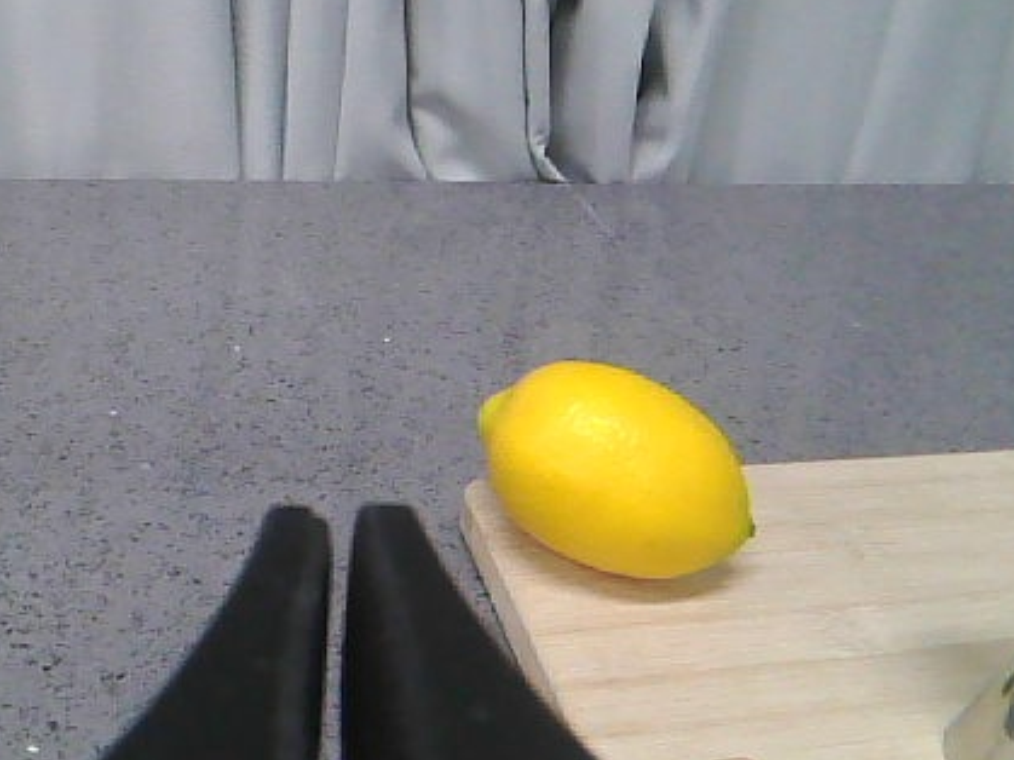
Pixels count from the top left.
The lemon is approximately 0.08 metres in width.
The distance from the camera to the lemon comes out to 0.37 metres.
